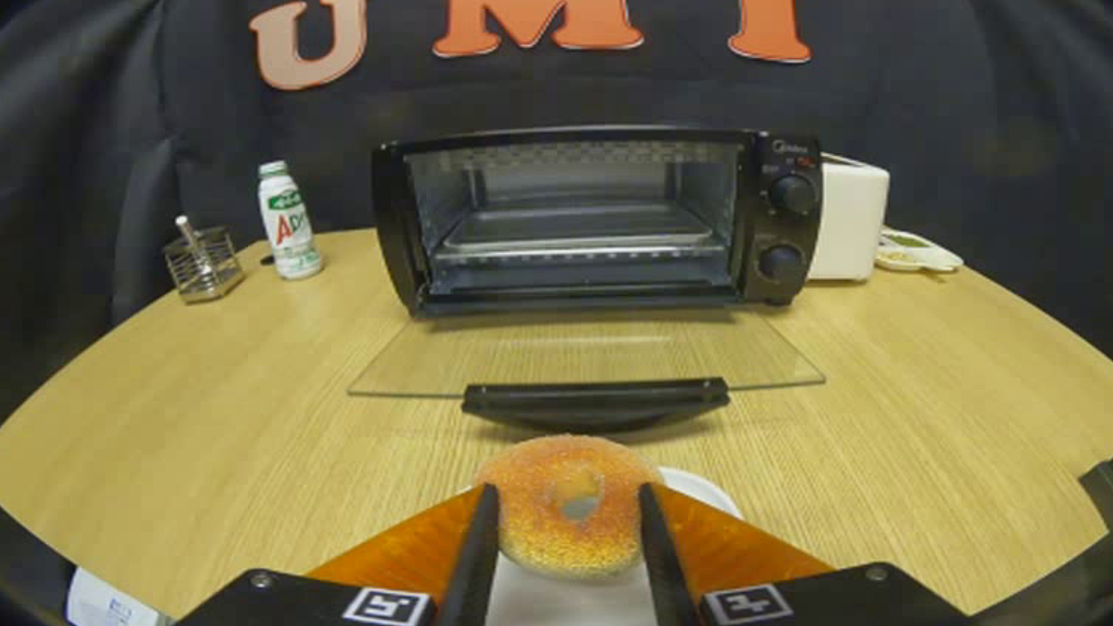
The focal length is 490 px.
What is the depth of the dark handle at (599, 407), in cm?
27.4
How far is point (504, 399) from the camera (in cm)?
26.4
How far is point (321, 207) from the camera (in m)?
0.947
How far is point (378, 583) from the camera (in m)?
0.081
